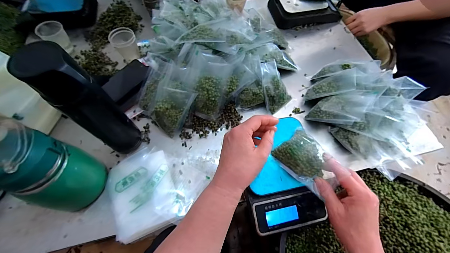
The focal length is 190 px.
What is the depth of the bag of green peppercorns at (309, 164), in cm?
35.6
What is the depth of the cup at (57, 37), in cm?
54.5
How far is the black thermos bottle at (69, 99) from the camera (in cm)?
33.0
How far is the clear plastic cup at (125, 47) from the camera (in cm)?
52.7
